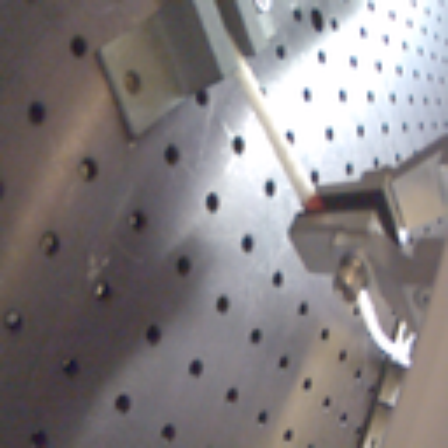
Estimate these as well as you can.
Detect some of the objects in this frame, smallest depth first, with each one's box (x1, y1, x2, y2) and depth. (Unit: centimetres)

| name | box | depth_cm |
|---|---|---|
| metal bracket | [217, 0, 276, 56] | 13.8 |
| metal bracket | [98, 0, 234, 136] | 14.1 |

